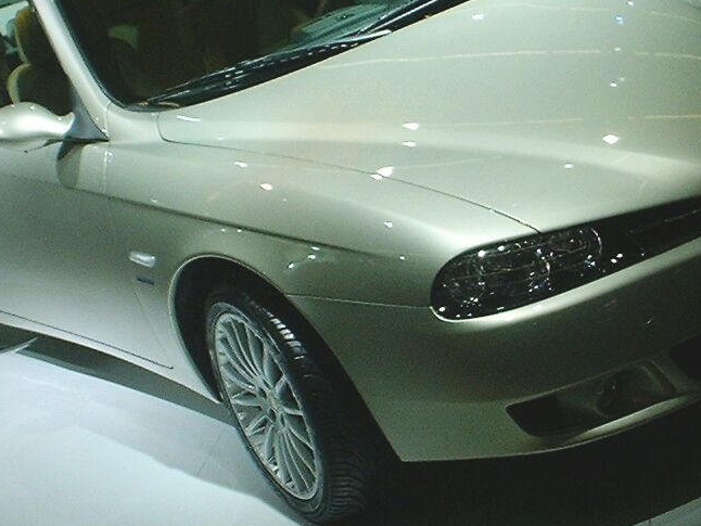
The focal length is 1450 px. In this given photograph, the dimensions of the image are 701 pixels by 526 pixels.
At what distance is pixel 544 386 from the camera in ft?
9.26

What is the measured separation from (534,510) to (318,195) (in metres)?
0.87

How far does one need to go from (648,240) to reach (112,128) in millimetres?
1496

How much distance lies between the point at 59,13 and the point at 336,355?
4.78ft

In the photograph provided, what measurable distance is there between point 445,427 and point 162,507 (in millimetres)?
1162

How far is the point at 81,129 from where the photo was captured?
12.3 ft

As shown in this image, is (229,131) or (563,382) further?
(229,131)

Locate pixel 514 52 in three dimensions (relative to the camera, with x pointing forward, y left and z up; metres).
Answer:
(3.46, -0.39, 0.51)

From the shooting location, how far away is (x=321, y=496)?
3326 mm

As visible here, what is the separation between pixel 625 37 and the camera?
3443 millimetres

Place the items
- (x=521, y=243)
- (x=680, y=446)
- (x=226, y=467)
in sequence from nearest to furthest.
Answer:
(x=521, y=243) → (x=680, y=446) → (x=226, y=467)

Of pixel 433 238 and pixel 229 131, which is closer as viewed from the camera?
pixel 433 238

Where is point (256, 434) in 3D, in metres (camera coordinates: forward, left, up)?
(3.52, 0.23, -0.41)

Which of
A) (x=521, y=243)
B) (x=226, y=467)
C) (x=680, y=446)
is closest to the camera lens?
(x=521, y=243)

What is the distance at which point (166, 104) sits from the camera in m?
3.69

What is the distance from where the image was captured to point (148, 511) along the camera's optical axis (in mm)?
3843

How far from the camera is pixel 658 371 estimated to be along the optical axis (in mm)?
2861

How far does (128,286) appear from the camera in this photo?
146 inches

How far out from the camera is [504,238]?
2772 millimetres

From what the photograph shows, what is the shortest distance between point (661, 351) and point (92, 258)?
1.63 metres

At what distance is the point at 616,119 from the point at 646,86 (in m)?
0.19

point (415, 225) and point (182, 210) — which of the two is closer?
point (415, 225)

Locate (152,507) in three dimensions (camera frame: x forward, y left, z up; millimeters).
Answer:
(3856, 521, -641)
